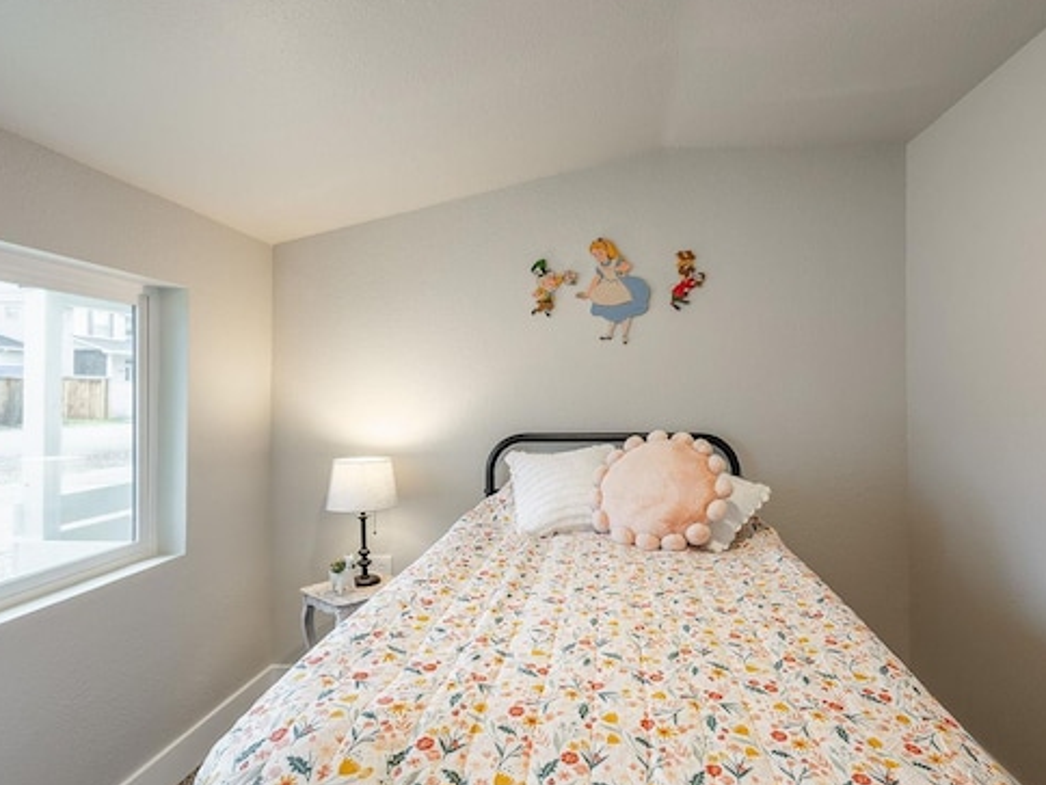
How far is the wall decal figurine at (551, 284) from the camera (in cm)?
253.3
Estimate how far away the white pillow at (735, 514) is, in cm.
196.3
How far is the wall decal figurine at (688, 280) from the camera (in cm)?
247.9
